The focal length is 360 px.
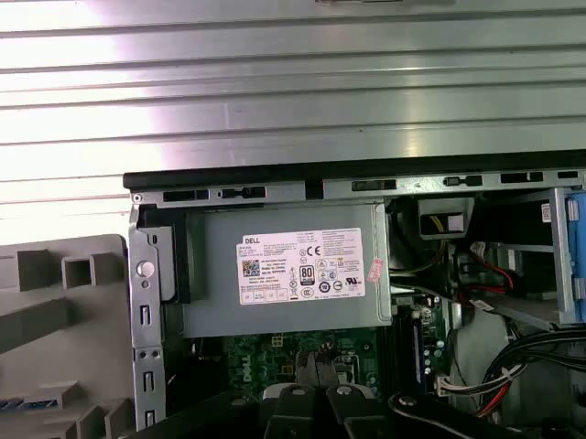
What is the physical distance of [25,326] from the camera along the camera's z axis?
31.1 centimetres

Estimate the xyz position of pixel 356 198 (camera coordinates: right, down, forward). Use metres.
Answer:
(0.039, -0.016, 0.220)

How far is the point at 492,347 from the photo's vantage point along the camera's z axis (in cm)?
38.1

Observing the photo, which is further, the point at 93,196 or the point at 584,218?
the point at 93,196

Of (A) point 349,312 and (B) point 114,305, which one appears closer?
(A) point 349,312

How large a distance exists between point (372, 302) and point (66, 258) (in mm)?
280

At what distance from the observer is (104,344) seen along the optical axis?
1.208ft

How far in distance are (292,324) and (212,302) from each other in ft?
0.166

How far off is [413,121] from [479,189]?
0.194 meters

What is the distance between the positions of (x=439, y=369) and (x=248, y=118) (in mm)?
321

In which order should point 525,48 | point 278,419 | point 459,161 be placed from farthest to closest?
point 525,48
point 459,161
point 278,419

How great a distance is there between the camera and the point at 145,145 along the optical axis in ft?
1.251

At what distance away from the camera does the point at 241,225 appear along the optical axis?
8.81 inches

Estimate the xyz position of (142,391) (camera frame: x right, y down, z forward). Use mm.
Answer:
(-85, 96, 205)

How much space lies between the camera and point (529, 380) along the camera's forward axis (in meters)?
0.385

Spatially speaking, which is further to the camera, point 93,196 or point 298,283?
point 93,196

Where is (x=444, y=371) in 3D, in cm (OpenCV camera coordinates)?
(15.3, 14.8, 36.1)

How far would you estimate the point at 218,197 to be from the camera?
0.215 meters

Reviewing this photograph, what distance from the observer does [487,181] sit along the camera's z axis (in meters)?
0.219

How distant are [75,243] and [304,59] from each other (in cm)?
30.8

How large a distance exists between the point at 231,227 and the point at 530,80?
1.237 feet

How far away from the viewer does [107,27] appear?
38.6 centimetres

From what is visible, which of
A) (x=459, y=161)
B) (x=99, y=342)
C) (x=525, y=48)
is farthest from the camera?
(x=525, y=48)
